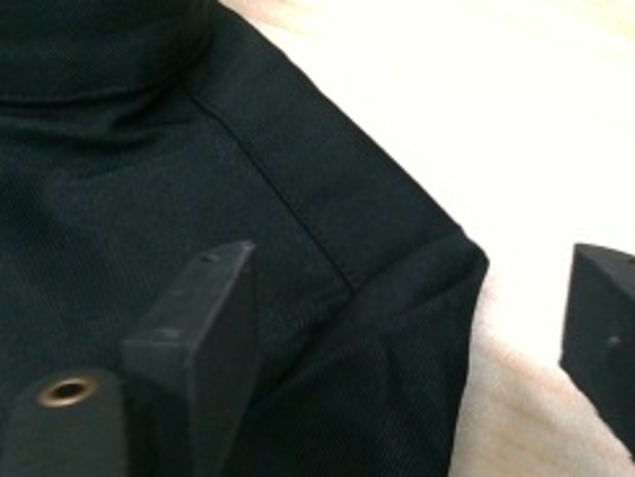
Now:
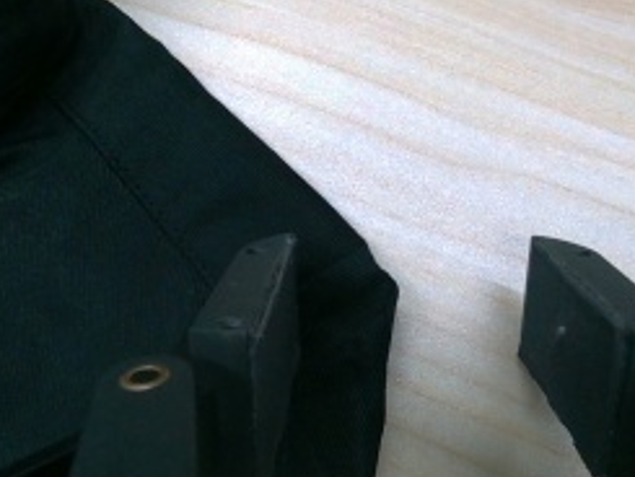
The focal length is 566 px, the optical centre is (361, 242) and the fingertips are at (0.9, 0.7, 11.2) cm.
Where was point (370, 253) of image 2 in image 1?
[463, 235]
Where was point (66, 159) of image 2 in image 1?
[201, 141]
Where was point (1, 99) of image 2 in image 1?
[152, 87]
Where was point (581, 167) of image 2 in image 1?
out of view
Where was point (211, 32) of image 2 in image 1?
[329, 46]
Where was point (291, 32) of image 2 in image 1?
[401, 51]
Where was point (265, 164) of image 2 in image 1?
[372, 157]
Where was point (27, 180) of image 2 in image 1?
[168, 155]
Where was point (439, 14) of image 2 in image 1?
[529, 45]
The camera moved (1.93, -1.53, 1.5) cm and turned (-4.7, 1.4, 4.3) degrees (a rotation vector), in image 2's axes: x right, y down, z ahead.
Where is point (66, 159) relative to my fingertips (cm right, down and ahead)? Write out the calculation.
Same point in image 1: (201, 141)
Lens distortion: small
Corrected for the turn = (201, 141) rotated by (4.7, -1.4, -4.3) degrees = (174, 105)
Parallax in x = 174 - 66 = 108 px
Pixels from centre = 174 - 361 = -187 px
Depth = (focal length · move right - pixels from centre · move ahead) / parallax = (566 · 1.93 - (-187) · 1.5) / 108 = (1092.38 - (-280.5)) / 108 = 1372.88 / 108 = 12.7 cm
Right of the camera = (x - centre x) · depth / focal length = (66 - 361) · 12.7 / 566 = -6.6 cm
Down from the camera = (y - centre y) · depth / focal length = (159 - 242) · 12.7 / 566 = -1.9 cm
Offset = (right, down, depth) - fingertips = (-6.6, -1.9, 12.7) - (0.9, 0.7, 11.2) = (-7.5, -2.6, 1.5) cm
Between the fingers? no
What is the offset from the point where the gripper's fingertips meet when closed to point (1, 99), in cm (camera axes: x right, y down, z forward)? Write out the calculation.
Same point in image 1: (152, 87)
Lens distortion: small
Corrected for the turn = (152, 87) rotated by (4.7, -1.4, -4.3) degrees = (117, 51)
Parallax in x = 117 - 1 = 116 px
Pixels from centre = 117 - 361 = -244 px
Depth = (focal length · move right - pixels from centre · move ahead) / parallax = (566 · 1.93 - (-244) · 1.5) / 116 = (1092.38 - (-366)) / 116 = 1458.38 / 116 = 12.6 cm
Right of the camera = (x - centre x) · depth / focal length = (1 - 361) · 12.6 / 566 = -8.0 cm
Down from the camera = (y - centre y) · depth / focal length = (99 - 242) · 12.6 / 566 = -3.2 cm
Offset = (right, down, depth) - fingertips = (-8.0, -3.2, 12.6) - (0.9, 0.7, 11.2) = (-8.9, -3.9, 1.4) cm
Between the fingers? no
